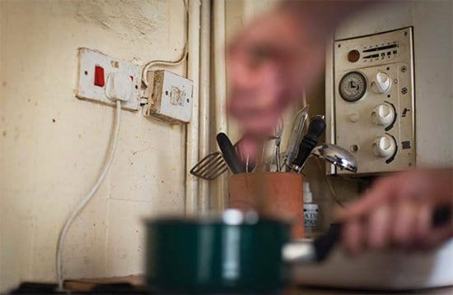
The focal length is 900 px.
Quick one: is the metal appliance casing under 20 cm wide? (yes/no)
Answer:
yes
What's the depth to the white switch plate at 108,68?
Answer:
149 cm
Can u tell how long the metal appliance casing is
Answer:
26 cm
